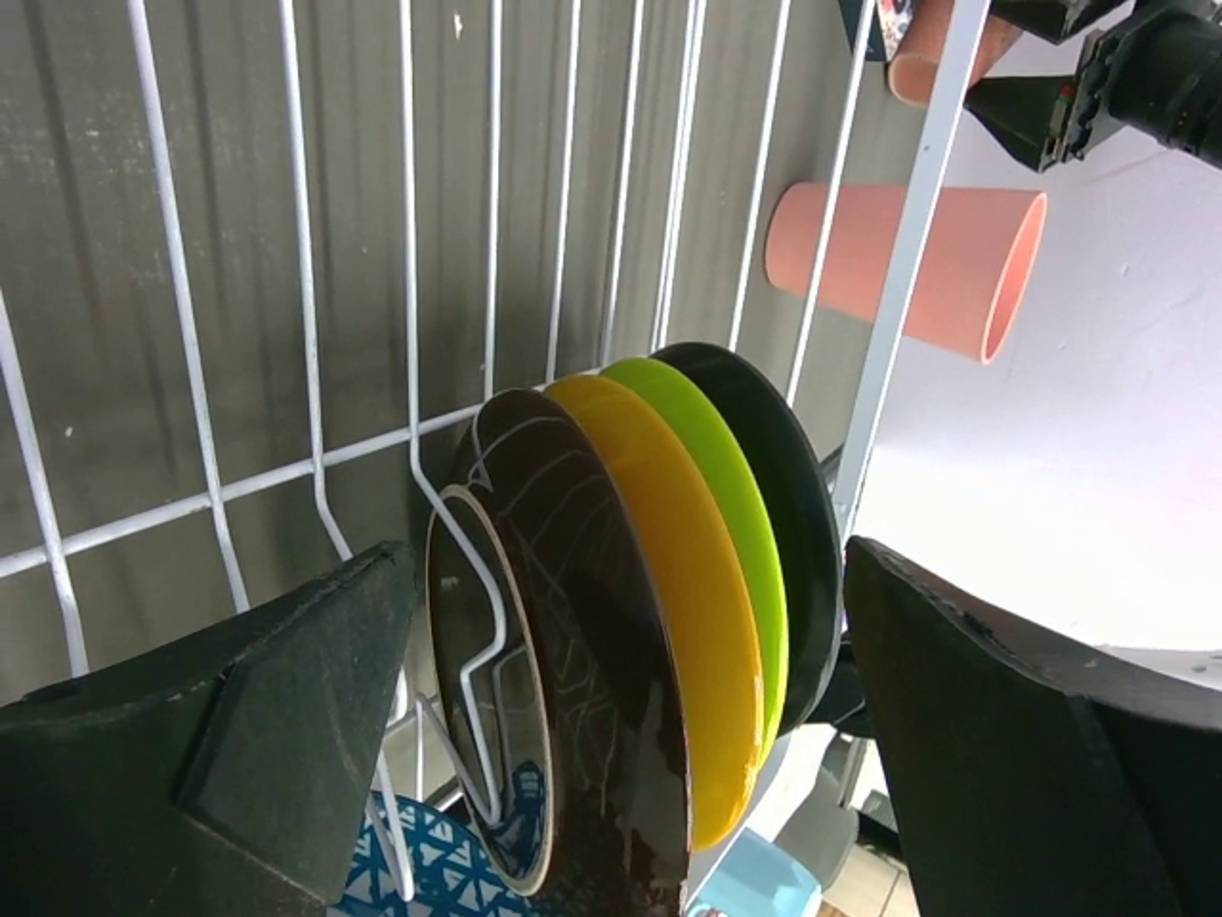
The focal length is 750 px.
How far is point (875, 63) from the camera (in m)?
0.46
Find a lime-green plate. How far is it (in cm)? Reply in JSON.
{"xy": [659, 383], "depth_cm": 22.5}
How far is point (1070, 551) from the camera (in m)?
0.69
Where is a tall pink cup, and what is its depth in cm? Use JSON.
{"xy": [986, 230], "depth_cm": 35.1}
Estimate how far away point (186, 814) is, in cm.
7.4
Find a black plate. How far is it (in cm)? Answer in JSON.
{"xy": [783, 459], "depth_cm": 22.9}
